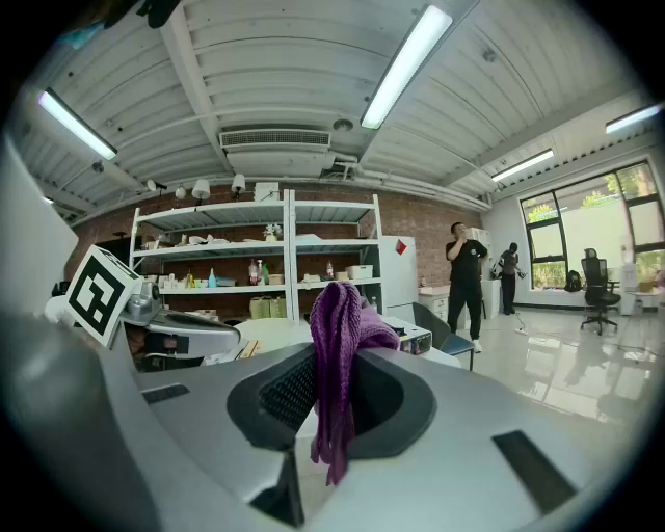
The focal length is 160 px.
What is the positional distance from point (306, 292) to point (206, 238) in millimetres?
1634

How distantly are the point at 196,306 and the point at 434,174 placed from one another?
4.70 metres

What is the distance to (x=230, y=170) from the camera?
182.8cm

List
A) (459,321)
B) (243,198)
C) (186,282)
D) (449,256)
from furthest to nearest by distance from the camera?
1. (459,321)
2. (243,198)
3. (449,256)
4. (186,282)

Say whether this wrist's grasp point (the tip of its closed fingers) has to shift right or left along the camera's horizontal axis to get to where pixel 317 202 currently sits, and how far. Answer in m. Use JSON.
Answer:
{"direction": "left", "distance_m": 0.158}

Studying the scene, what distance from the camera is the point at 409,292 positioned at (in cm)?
184.4

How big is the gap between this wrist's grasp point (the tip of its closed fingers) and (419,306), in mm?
1360

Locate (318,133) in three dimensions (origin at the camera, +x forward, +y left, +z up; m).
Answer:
(1.486, 0.166, 1.530)

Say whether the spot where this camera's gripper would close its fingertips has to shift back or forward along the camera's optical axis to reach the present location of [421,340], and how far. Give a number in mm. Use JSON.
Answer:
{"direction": "forward", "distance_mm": 385}

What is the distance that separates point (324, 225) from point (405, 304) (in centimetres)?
155.2

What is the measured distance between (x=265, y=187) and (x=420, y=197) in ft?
9.46

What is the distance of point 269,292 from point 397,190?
2599 mm

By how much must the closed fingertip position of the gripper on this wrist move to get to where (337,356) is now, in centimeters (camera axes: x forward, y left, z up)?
(-1.8, -1.0, -0.2)

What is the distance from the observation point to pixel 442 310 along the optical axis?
6.700 ft

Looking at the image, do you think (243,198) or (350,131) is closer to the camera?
(350,131)

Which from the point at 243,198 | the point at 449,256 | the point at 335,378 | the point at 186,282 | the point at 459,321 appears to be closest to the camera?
the point at 335,378

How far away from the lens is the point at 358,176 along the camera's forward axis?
219.7 centimetres

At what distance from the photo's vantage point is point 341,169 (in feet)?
7.25

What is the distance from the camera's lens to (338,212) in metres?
1.92

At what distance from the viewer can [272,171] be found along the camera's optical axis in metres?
1.96

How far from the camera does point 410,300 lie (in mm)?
1843

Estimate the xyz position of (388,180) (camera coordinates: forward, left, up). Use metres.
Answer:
(2.293, -0.894, 1.405)

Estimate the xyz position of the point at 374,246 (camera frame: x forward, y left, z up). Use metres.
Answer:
(1.866, -0.505, 0.242)

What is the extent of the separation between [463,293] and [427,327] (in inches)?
38.92

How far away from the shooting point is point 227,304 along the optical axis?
1891 millimetres

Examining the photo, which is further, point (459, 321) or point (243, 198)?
point (459, 321)

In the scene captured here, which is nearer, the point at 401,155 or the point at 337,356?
the point at 337,356
